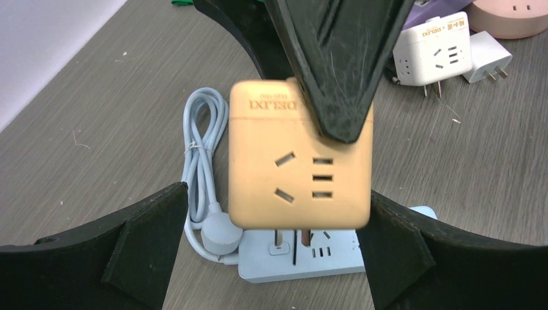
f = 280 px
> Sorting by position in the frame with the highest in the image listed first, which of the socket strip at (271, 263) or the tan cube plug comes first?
the tan cube plug
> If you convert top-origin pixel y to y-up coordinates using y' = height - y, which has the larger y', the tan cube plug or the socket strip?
the tan cube plug
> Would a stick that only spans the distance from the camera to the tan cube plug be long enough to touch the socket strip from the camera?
no
